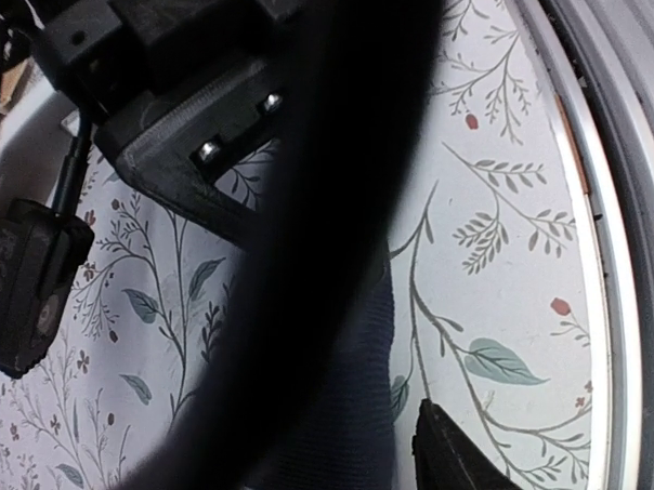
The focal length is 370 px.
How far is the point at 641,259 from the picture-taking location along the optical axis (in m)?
0.128

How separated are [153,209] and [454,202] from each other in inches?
6.30

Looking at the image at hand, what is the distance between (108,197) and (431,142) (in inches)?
7.83

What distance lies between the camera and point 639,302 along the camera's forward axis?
0.411 ft

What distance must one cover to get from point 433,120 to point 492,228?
5.6cm

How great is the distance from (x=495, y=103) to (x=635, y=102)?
0.246 feet

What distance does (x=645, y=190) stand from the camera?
0.122 m

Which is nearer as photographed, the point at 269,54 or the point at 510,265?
the point at 269,54

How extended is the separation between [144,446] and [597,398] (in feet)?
0.698

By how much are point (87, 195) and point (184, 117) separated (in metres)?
0.194

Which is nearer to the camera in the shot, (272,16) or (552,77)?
(272,16)

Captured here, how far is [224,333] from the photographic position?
0.531 feet

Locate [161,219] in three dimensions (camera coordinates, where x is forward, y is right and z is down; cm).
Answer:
(19.1, -9.2, -1.4)

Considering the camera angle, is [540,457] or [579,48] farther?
[579,48]

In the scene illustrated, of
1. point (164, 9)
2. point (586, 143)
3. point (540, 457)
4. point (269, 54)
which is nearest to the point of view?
point (164, 9)

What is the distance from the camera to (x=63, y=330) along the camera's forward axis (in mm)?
201

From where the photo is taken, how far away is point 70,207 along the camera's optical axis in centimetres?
9.8

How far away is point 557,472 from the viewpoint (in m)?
0.104

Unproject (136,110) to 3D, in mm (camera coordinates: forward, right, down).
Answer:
(79, -47, -33)

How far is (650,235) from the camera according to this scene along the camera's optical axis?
12.4cm

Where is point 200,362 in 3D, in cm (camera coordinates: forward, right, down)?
(16.2, -6.0, 5.6)

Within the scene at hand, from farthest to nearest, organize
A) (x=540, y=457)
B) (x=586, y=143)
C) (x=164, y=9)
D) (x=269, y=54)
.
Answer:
(x=586, y=143) → (x=540, y=457) → (x=269, y=54) → (x=164, y=9)

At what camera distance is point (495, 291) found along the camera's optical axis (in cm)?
13.1
